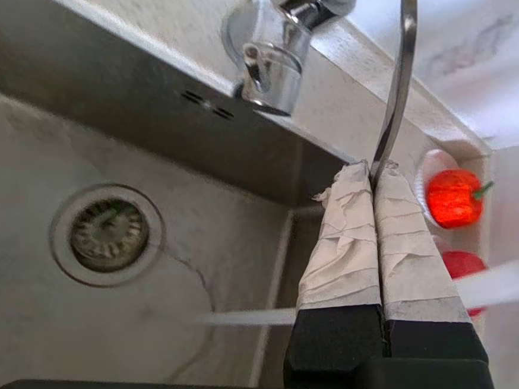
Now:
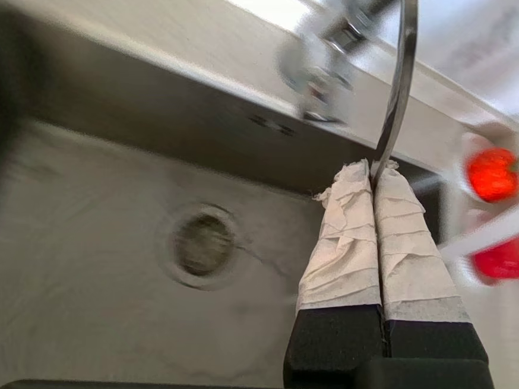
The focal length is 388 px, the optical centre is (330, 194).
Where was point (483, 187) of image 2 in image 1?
[443, 212]
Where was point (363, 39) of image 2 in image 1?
[329, 16]
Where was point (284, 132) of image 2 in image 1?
[220, 115]
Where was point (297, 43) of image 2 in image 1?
[247, 7]
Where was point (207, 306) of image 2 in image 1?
[104, 310]
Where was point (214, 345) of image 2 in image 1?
[106, 357]
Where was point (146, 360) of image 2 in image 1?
[9, 373]
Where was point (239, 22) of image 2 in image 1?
out of view
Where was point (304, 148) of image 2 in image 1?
[247, 139]
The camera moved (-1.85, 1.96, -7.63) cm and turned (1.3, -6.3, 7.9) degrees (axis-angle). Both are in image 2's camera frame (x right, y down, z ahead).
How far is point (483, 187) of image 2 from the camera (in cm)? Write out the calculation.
In image 1: (443, 212)
Lens distortion: small
With the camera's turn undone = (443, 212) rotated by (-1.3, 6.3, -7.9) degrees = (493, 202)
Parallax in y = 202 - 187 = 15 px
Pixels from centre = 202 - 194 = 8 px
Depth = (focal length · move down - pixels from centre · move ahead) / parallax = (388 · 1.96 - 8 · (-7.63)) / 15 = (760.48 - (-61.04)) / 15 = 821.52 / 15 = 54.8 cm
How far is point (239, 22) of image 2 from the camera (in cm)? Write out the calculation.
In image 1: out of view, so can't triangulate
Depth ≈ 40.7 cm
